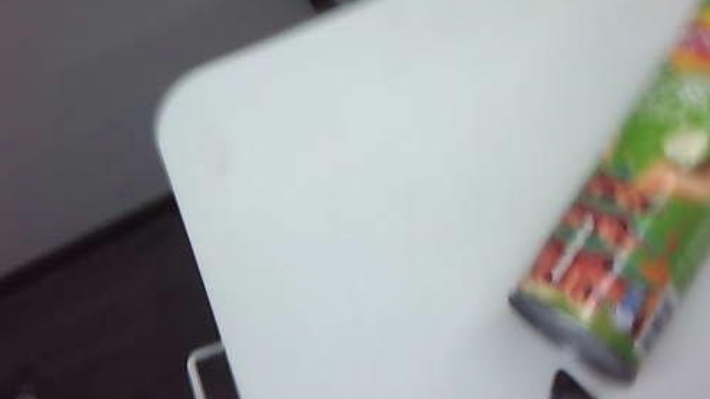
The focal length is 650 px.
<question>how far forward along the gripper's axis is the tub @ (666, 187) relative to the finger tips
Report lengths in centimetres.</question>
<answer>Still 19.6 cm.</answer>
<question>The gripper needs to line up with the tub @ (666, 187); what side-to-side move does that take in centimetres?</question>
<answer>Just about 15.5 cm right.</answer>
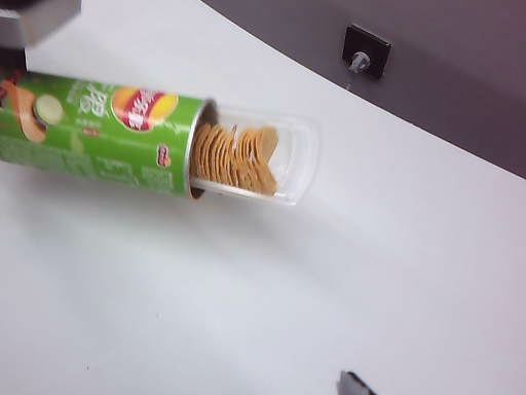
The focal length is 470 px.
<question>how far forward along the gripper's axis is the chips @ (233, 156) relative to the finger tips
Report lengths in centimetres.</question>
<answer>Still 17.3 cm.</answer>
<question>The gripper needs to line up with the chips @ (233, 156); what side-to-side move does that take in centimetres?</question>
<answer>Just about 2.2 cm right.</answer>
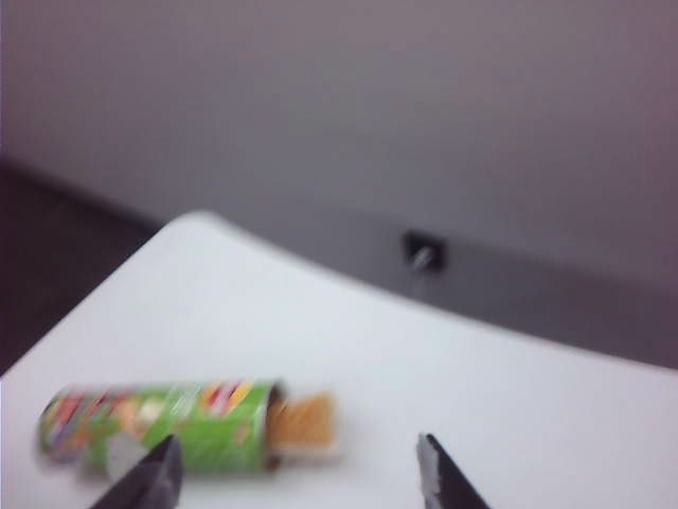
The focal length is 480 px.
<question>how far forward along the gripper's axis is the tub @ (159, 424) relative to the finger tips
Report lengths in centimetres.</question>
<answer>Still 19.8 cm.</answer>
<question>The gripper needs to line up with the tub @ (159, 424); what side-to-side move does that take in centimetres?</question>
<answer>Just about 14.6 cm left.</answer>
